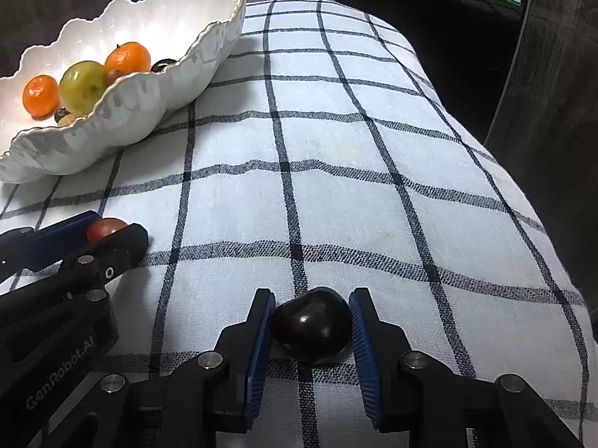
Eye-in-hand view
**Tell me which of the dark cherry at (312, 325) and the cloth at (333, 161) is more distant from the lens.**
The cloth

